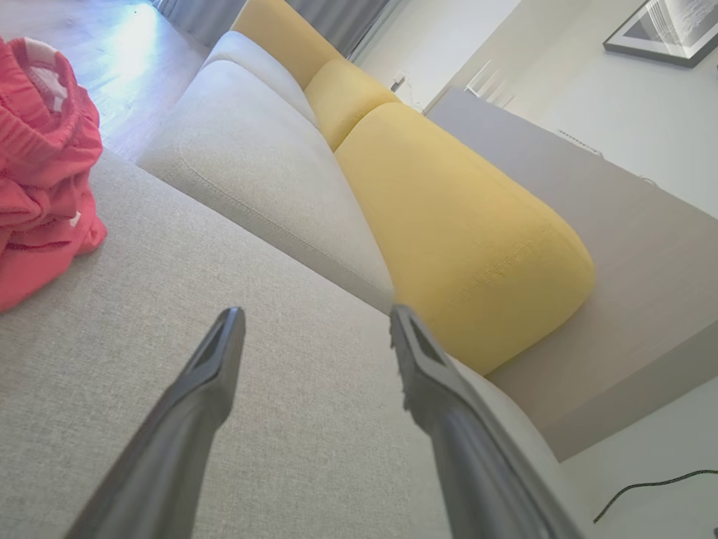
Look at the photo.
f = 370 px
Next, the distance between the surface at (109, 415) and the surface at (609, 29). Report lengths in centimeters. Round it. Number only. 221
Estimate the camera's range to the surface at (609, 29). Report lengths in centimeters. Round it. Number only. 167
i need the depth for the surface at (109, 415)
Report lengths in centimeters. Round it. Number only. 18
